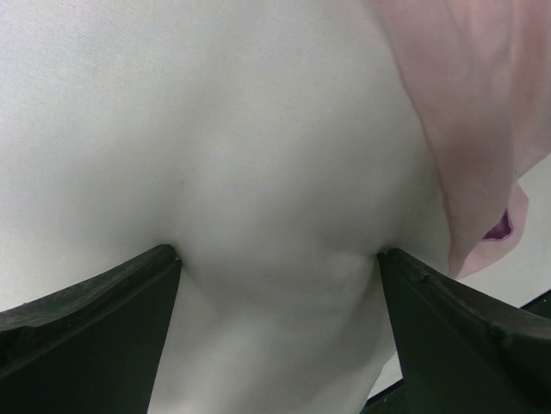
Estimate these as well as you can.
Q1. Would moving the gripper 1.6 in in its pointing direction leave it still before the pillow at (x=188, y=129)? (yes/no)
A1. no

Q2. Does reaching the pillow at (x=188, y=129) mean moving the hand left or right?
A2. Should be left.

